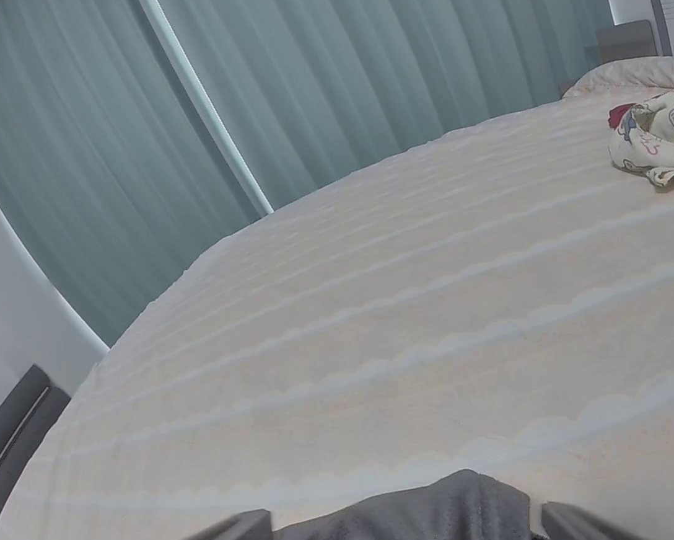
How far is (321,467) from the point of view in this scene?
0.481ft

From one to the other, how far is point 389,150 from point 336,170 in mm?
243

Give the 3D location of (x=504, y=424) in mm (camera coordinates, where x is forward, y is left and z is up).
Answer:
(116, -73, -65)

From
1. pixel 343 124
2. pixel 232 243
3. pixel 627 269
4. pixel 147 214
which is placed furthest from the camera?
pixel 147 214

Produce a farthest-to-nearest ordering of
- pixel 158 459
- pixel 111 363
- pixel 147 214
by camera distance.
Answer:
1. pixel 147 214
2. pixel 111 363
3. pixel 158 459

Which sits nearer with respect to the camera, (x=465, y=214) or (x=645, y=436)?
(x=645, y=436)

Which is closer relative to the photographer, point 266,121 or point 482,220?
point 482,220

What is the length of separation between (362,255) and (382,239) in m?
0.038

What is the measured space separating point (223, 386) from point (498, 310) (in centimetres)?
24.0

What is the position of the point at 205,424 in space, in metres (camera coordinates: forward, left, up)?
(0.237, 0.112, -0.119)

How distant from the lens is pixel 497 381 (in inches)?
5.44

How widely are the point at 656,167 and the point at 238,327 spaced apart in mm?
486

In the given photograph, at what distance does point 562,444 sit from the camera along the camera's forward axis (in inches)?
3.69

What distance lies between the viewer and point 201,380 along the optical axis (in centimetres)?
31.1

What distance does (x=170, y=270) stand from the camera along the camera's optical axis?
177.3 cm

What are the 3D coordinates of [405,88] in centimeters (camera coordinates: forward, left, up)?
(127.5, -25.3, 76.1)

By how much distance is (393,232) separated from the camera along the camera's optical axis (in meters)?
0.398

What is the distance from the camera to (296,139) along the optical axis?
141.8cm

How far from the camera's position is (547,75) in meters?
1.192

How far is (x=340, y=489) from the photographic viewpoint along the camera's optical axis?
130 mm

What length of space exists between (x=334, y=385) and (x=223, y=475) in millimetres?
95

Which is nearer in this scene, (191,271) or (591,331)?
(591,331)

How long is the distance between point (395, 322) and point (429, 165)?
1.806 ft
